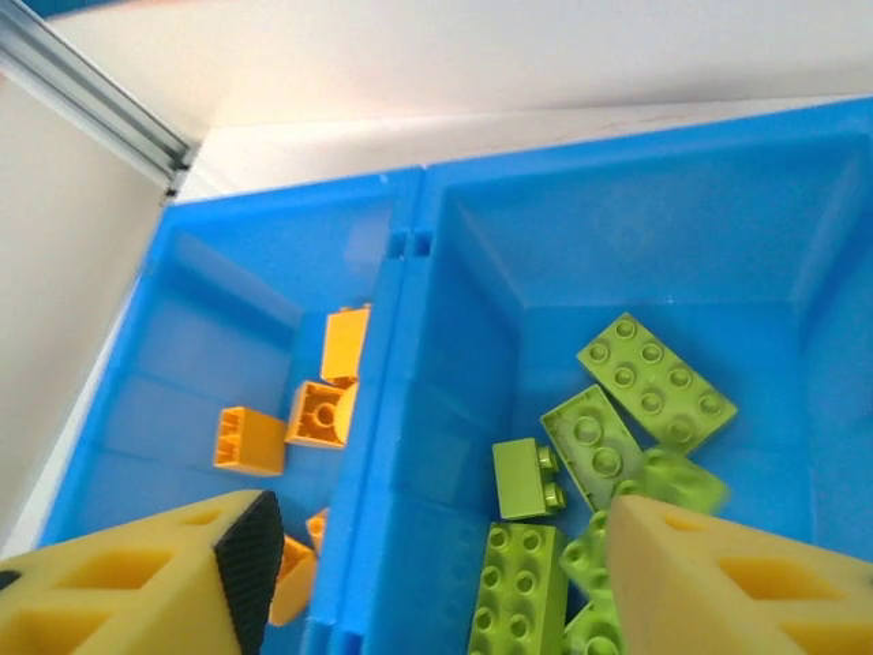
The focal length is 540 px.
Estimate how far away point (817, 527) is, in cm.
20.4
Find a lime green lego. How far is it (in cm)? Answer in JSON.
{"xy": [674, 403], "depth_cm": 22.8}
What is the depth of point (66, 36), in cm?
43.0
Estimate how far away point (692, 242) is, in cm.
21.1
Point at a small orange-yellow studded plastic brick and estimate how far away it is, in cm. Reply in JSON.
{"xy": [250, 444], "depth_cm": 29.4}
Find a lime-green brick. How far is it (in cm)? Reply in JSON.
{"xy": [602, 456], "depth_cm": 23.7}
